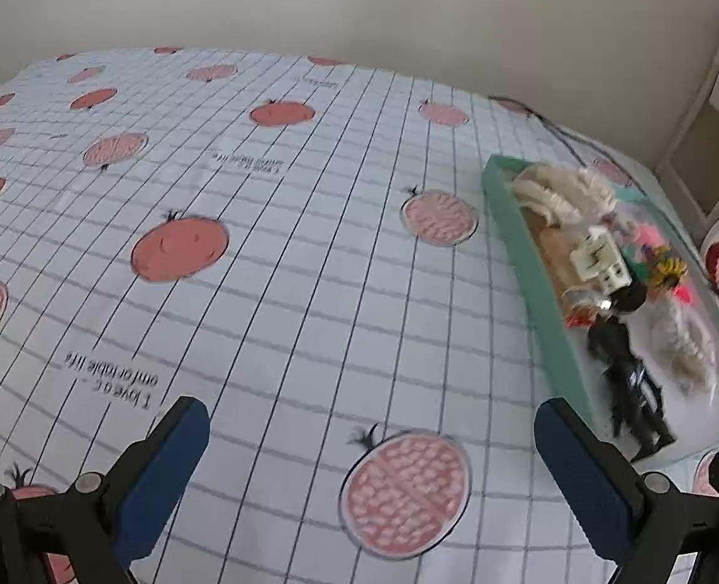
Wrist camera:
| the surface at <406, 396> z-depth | 0.205 m. |
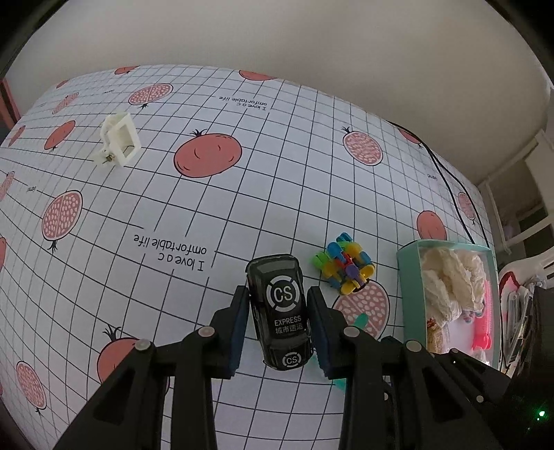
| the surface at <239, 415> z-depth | 0.120 m. |
